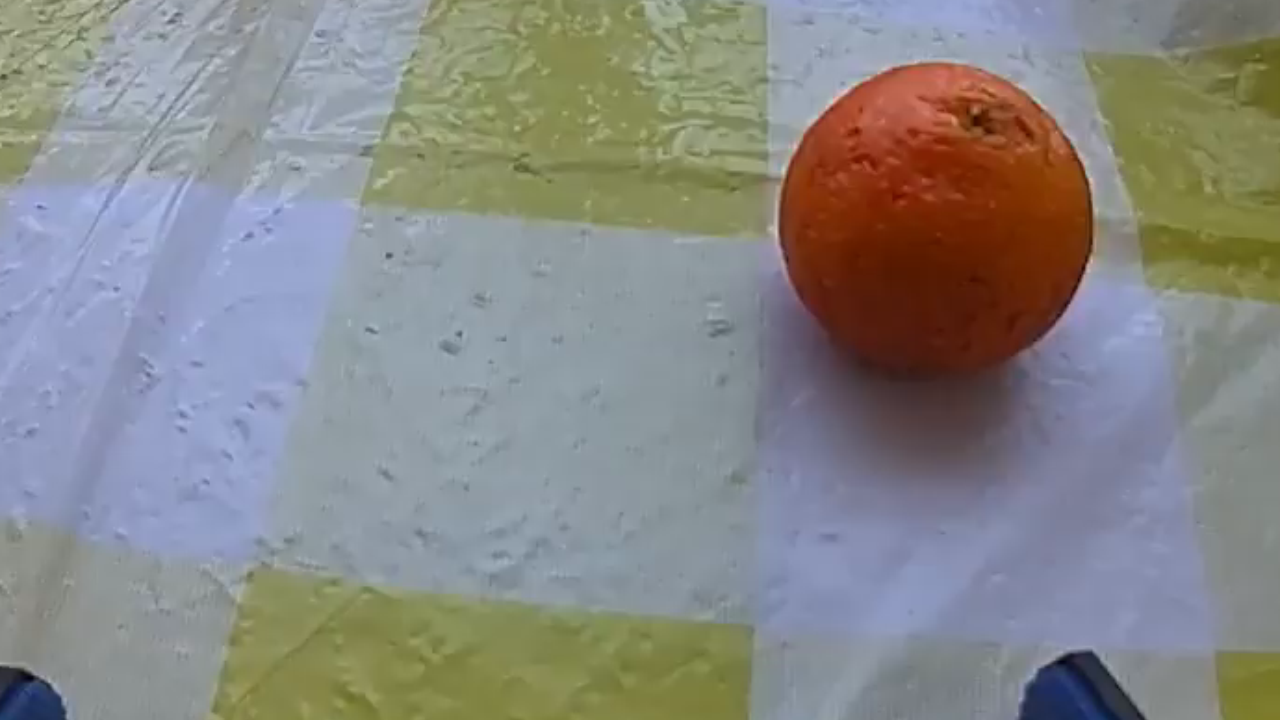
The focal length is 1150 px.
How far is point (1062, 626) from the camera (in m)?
0.12
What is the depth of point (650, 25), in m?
0.18
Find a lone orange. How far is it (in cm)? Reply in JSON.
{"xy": [934, 218], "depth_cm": 12.2}
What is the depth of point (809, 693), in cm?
11.8
